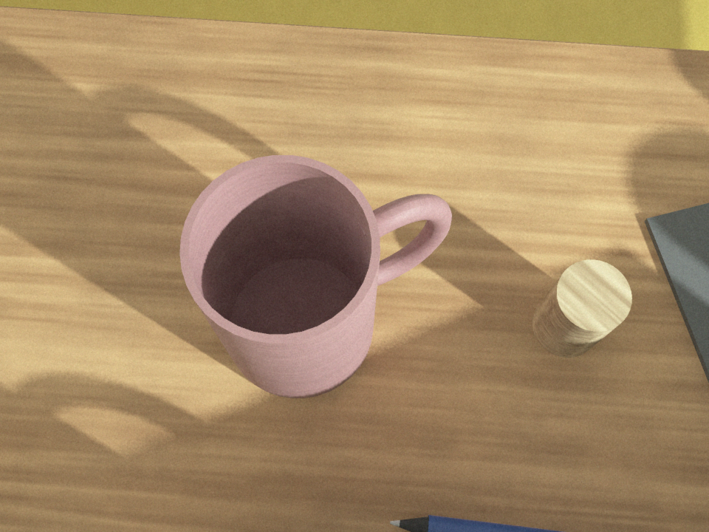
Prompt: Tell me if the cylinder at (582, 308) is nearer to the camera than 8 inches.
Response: No

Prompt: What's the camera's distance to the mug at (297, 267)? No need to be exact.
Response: Around 15 inches

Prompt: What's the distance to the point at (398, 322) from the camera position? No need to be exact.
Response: Around 15 inches

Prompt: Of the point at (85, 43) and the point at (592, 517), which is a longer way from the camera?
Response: The point at (85, 43)

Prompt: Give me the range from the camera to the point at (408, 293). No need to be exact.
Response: Around 15 inches

